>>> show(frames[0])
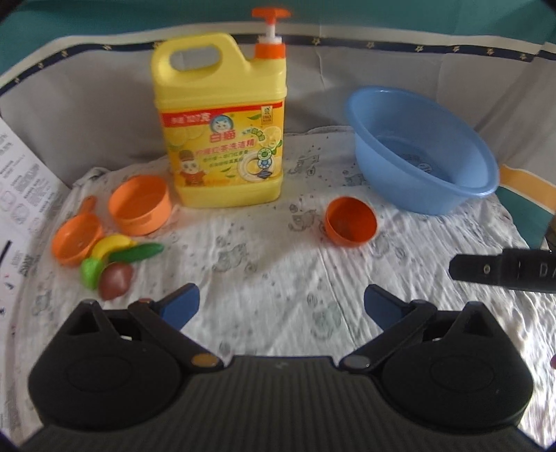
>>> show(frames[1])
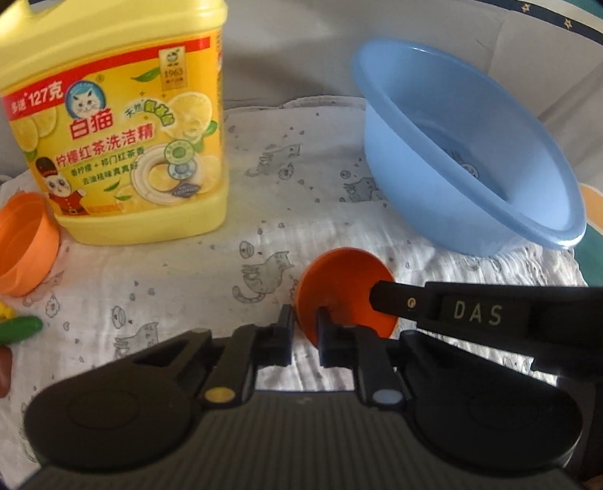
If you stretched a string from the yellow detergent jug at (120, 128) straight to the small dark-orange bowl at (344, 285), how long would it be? 0.155m.
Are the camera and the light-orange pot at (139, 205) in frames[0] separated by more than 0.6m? No.
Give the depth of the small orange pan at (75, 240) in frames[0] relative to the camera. 0.295m.
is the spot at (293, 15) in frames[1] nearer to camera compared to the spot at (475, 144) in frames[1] Yes.
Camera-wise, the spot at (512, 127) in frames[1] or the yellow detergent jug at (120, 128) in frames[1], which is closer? The yellow detergent jug at (120, 128) in frames[1].
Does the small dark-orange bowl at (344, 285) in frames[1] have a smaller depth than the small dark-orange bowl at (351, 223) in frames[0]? Yes.
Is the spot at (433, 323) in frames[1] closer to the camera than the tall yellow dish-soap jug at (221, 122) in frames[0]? Yes.
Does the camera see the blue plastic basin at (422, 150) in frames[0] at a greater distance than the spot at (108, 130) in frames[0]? Yes.
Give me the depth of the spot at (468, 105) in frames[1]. 0.283m.
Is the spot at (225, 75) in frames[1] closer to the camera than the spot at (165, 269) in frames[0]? Yes.
